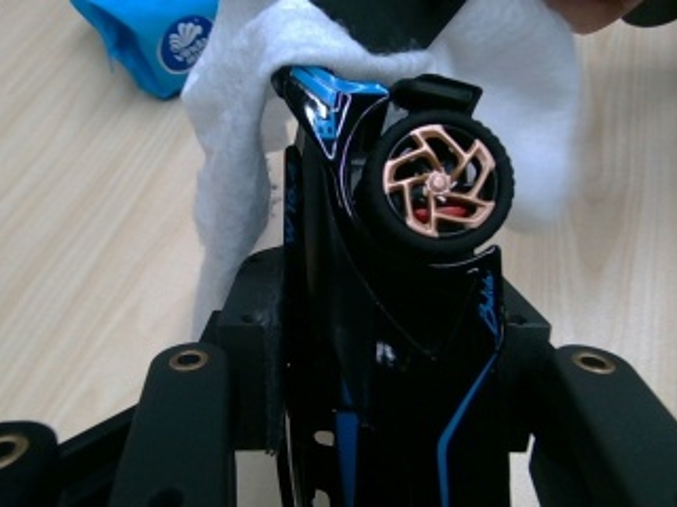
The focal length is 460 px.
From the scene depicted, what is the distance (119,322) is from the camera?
19.9cm

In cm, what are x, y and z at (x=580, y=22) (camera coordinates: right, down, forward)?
(8.0, -7.6, 15.3)

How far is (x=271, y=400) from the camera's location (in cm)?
7.6

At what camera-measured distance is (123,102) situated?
0.276 m

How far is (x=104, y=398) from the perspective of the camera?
0.598 ft

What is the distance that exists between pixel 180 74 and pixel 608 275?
0.240 m

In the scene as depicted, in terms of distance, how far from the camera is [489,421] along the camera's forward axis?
74mm

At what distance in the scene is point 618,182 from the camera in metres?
0.219

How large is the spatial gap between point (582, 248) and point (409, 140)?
0.534 ft

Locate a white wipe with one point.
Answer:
(238,138)

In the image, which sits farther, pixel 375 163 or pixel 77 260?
pixel 77 260

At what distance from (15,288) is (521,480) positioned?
0.231 meters

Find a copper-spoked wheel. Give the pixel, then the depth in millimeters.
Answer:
(438,184), 70 millimeters

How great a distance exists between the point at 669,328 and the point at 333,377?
0.548 ft

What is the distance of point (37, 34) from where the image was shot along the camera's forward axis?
322 mm

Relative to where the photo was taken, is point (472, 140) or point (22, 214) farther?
point (22, 214)

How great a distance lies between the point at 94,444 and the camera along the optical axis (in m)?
0.063

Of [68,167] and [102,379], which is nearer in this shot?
[102,379]

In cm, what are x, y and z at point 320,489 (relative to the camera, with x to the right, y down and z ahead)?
(-0.3, 4.1, 7.9)
